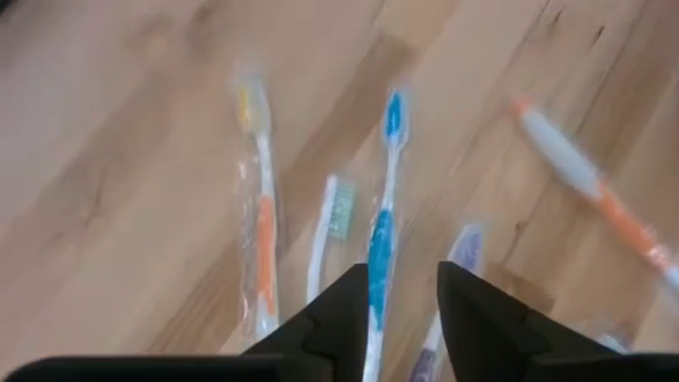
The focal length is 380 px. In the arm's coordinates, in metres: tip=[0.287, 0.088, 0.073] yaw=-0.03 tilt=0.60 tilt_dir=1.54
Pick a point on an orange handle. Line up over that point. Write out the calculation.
Orange handle: pixel (266, 220)
Where the gripper would land: (393, 291)
Offset right in the picture ≈ -0.067 m
Offset up in the picture ≈ 0.037 m
Picture right, in the arm's axes = (cos(yaw), sin(yaw)) = (cos(-0.03), sin(-0.03)) = (1.000, -0.030)
Picture up, in the arm's axes = (-sin(yaw), cos(yaw)) = (0.030, 1.000)
Move = offset right × picture right + offset up × picture up = -0.067 × (1.000, -0.030) + 0.037 × (0.030, 1.000) = (-0.066, 0.039) m
Target = tip + move = (0.287, 0.088) + (-0.066, 0.039) = (0.221, 0.127) m
Length of the move = √((-0.066)² + 0.039²) = 0.077 m
Lined up to begin with (within 0.02 m)? 0.077 ≥ 0.02, so no
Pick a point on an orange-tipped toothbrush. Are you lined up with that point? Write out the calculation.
Orange-tipped toothbrush: pixel (256, 122)
Where the gripper would land: (393, 291)
Offset right in the picture ≈ -0.076 m
Offset up in the picture ≈ 0.093 m
Picture right, in the arm's axes = (cos(yaw), sin(yaw)) = (cos(-0.03), sin(-0.03)) = (1.000, -0.030)
Picture up, in the arm's axes = (-sin(yaw), cos(yaw)) = (0.030, 1.000)
Move = offset right × picture right + offset up × picture up = -0.076 × (1.000, -0.030) + 0.093 × (0.030, 1.000) = (-0.073, 0.095) m
Target = tip + move = (0.287, 0.088) + (-0.073, 0.095) = (0.214, 0.183) m
Length of the move = √((-0.073)² + 0.095²) = 0.120 m
Lined up (within 0.02 m)? 0.120 ≥ 0.02, so no
